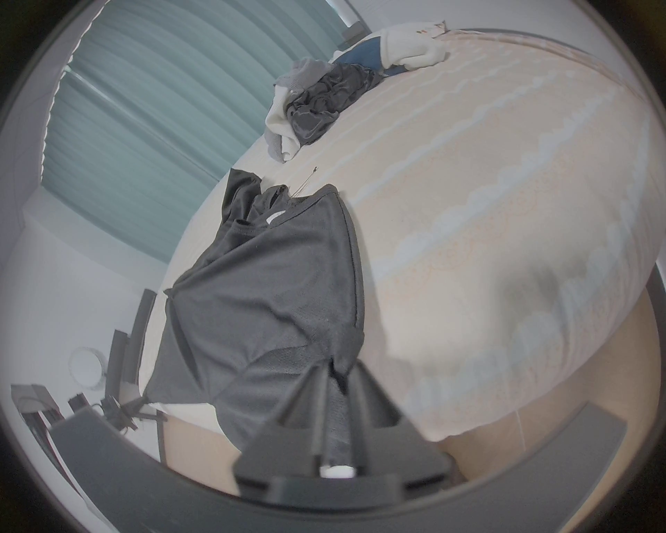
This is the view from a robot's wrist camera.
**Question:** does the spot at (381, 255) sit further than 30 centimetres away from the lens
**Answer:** No.

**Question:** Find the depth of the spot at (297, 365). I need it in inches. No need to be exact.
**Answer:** 5 inches.

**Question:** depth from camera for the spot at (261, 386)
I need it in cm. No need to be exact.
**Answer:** 14 centimetres.

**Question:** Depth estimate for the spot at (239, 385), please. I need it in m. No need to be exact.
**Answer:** 0.15 metres.

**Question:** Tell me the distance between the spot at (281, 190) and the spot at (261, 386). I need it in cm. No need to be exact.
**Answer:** 24 centimetres.

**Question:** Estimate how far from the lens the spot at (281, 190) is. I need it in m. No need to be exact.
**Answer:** 0.24 metres.

